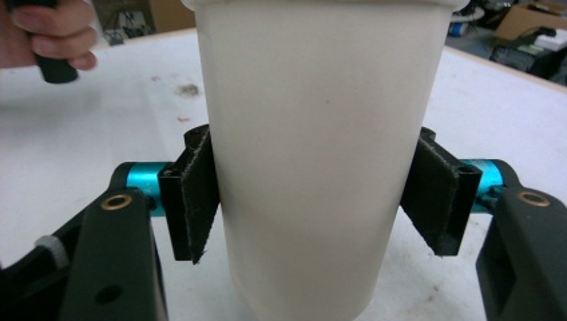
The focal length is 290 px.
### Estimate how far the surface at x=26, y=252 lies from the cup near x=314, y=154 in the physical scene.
Around 0.181 metres

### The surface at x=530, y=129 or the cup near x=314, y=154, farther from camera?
The surface at x=530, y=129

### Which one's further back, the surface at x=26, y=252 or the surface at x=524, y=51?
The surface at x=524, y=51

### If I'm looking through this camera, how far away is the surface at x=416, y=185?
Around 0.087 metres

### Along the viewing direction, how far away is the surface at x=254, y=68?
Around 0.061 metres

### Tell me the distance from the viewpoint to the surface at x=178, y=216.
Around 0.072 metres

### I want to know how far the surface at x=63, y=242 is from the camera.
Around 0.065 metres

